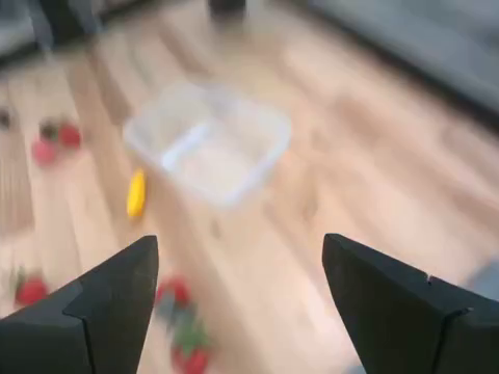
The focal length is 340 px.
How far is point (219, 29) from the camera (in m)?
0.554
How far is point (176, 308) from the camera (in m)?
0.310
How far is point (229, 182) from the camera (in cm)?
37.7
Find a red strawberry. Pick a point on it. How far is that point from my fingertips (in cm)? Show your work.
Where the fingertips would meet: pixel (241, 246), depth ≈ 10.9 cm
Red strawberry: pixel (31, 290), depth ≈ 34.2 cm
Ahead = object depth - fingertip depth = 34.2 - 10.9 = 23.3 cm
Right of the fingertips ≈ -19.1 cm
Down from the fingertips ≈ 8.5 cm
Distance = sqrt(ahead^2 + right^2 + down^2) = sqrt(23.3^2 + (-19.1)^2 + 8.5^2) = 31.3 cm
